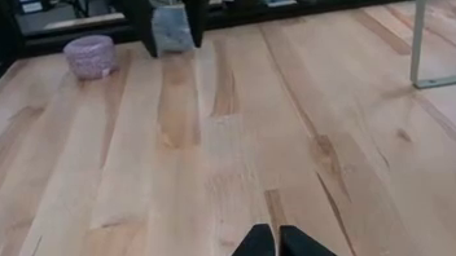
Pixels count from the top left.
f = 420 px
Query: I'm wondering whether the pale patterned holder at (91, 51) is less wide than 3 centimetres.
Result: nope
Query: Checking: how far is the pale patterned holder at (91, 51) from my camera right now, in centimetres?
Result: About 51.7 centimetres from the camera.
